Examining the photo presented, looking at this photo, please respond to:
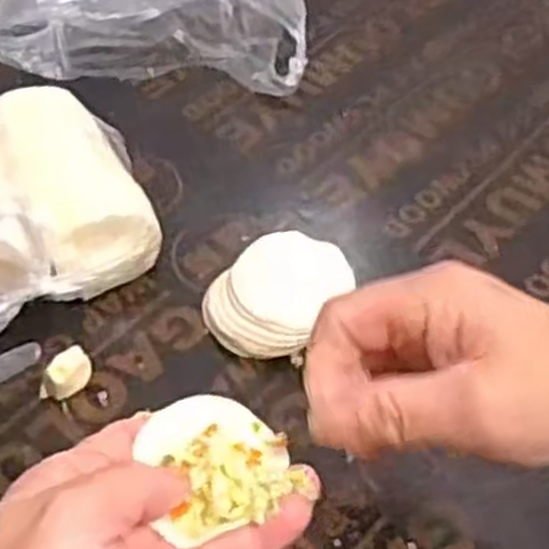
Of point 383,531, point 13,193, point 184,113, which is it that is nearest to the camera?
point 383,531

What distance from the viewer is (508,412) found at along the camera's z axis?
31.9cm

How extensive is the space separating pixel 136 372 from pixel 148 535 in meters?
0.151

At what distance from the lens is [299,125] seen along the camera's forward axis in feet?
1.983

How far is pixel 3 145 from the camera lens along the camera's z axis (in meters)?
0.504

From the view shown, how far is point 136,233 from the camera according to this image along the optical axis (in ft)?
1.616

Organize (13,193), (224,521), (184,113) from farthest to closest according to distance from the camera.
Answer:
1. (184,113)
2. (13,193)
3. (224,521)

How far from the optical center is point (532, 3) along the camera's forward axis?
2.239 ft

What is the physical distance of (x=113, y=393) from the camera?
0.473 meters

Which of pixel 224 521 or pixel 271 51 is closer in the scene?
pixel 224 521

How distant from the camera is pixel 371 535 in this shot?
430 mm

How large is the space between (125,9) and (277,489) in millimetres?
385

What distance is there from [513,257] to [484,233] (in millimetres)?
22

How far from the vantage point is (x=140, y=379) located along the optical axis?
18.93 inches

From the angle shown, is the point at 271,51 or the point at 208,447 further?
the point at 271,51

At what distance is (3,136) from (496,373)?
311 millimetres

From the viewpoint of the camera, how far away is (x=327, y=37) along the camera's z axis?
665 mm

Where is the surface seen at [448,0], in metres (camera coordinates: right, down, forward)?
(0.130, -0.206, 0.697)

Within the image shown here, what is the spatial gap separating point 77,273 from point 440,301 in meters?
0.226

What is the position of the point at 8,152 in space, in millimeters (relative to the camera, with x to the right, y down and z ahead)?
(-146, -67, 500)

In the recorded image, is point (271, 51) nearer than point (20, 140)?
No

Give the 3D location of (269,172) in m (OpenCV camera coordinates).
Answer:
(-0.003, -0.064, 0.577)

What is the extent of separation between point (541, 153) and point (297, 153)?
0.489 ft
